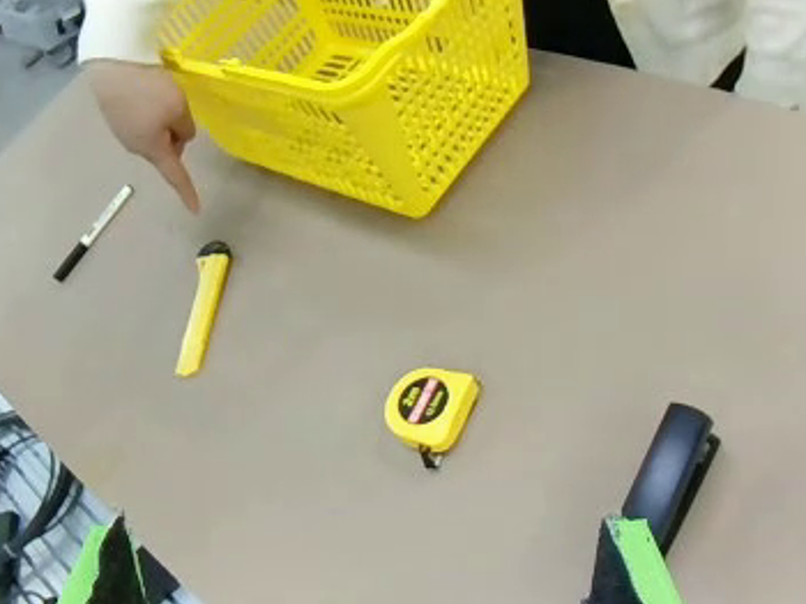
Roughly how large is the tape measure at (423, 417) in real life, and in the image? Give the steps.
Real size ≈ 5.9 cm
Edge pixels: (410, 445), (447, 371)
Size in pixels = √((447 - 410)² + (445 - 371)²) = 83 px
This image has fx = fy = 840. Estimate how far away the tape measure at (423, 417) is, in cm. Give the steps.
Depth = focal length × real size / size in pixels = 840 × 5.9 / 83 = 59.7 cm
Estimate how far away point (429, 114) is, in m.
0.656
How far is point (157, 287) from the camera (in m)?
0.906
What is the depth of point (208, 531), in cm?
67.0
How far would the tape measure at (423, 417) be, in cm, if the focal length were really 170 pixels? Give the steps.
Depth = focal length × real size / size in pixels = 170 × 5.9 / 83 = 12.1 cm
